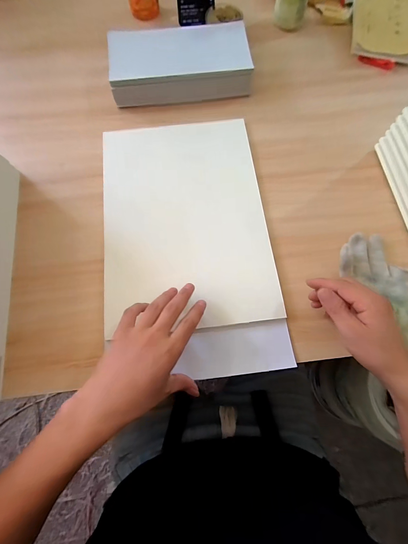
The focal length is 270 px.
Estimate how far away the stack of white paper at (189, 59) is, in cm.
51.1
